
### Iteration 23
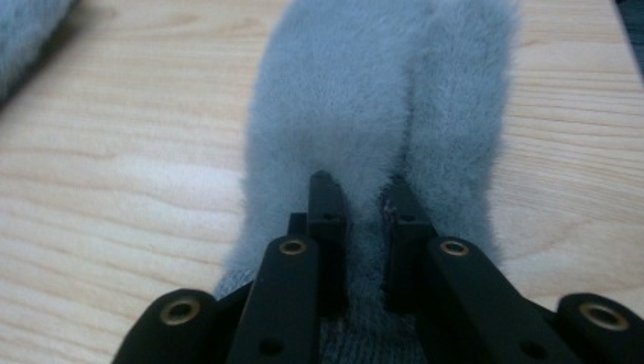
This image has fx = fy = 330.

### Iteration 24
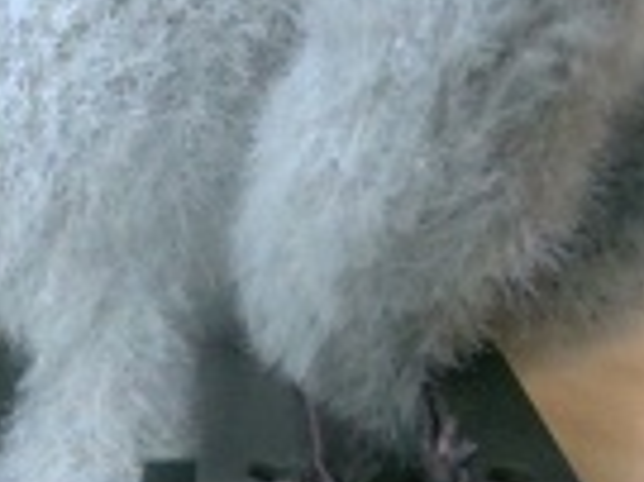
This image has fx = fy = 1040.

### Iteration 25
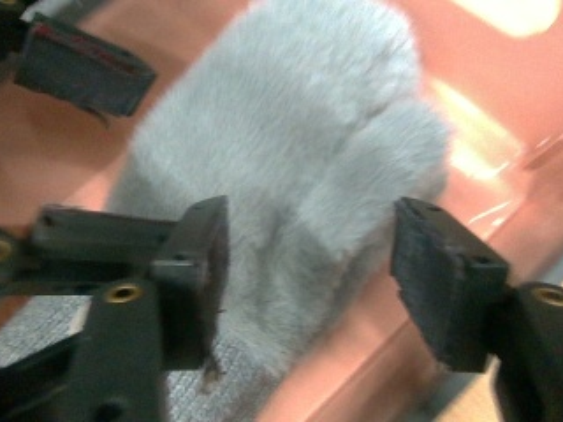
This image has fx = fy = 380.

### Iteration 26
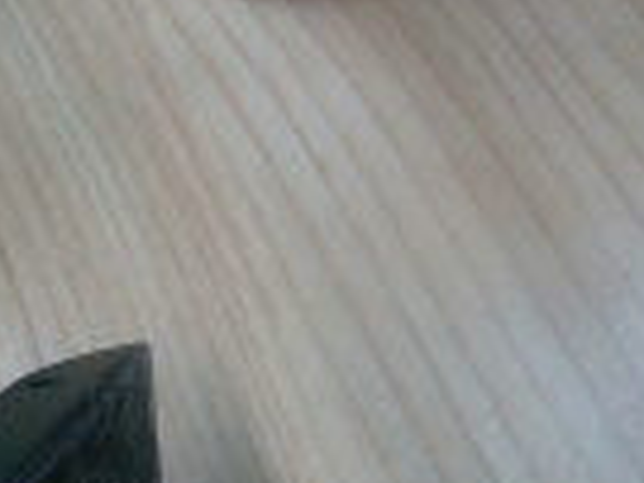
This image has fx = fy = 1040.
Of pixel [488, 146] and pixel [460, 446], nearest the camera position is pixel [460, 446].
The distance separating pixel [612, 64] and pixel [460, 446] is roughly 6.0 centimeters.
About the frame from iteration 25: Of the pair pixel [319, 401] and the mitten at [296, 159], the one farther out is pixel [319, 401].
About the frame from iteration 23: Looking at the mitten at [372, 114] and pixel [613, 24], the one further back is pixel [613, 24].
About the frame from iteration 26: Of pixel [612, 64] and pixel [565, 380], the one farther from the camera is pixel [612, 64].
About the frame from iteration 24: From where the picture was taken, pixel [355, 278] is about 9.6 centimeters away.
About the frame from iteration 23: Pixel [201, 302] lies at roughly 6.1 centimeters from the camera.
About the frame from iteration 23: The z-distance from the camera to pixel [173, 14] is 19.0 centimeters.
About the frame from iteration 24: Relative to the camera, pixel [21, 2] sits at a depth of 9.4 centimeters.
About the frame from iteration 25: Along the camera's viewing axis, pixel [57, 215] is 7.1 centimeters out.
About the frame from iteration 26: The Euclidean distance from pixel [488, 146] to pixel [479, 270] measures 1.9 centimeters.
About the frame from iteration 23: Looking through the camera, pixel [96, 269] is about 12.2 centimeters away.
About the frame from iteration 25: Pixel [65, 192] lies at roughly 20.0 centimeters from the camera.
